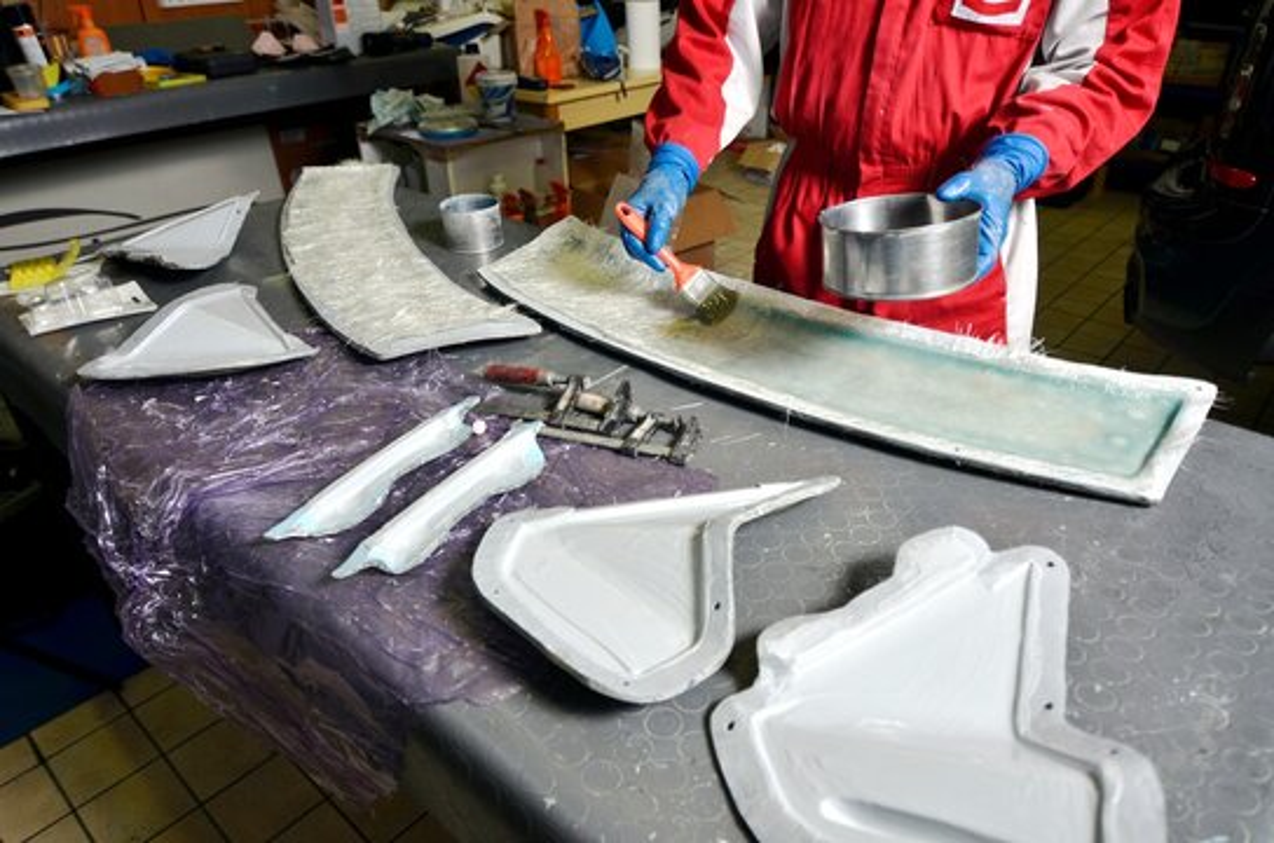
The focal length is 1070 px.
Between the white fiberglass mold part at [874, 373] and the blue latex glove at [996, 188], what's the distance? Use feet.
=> About 0.9 feet.
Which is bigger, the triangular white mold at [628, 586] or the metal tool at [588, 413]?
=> The triangular white mold.
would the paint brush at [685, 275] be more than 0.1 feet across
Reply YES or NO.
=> YES.
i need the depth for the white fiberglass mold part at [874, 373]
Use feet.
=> About 4.4 feet.
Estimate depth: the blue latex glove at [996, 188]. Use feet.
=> About 4.2 feet.
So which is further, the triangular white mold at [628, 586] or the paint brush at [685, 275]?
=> The paint brush.
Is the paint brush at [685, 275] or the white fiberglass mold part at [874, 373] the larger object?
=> The white fiberglass mold part.
